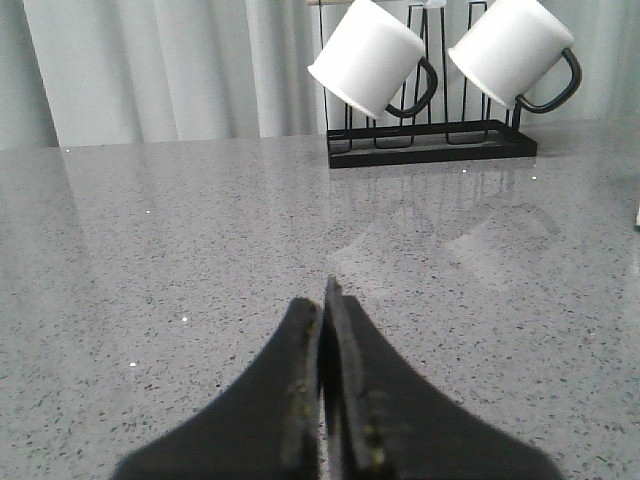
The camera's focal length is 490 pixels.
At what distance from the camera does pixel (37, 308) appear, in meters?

0.311m

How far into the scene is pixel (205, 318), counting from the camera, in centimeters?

29.1cm

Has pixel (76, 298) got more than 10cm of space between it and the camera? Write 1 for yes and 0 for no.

1

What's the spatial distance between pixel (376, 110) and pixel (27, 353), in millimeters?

369mm

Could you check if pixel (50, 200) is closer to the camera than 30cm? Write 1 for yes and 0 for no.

0

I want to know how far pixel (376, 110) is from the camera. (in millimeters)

505mm

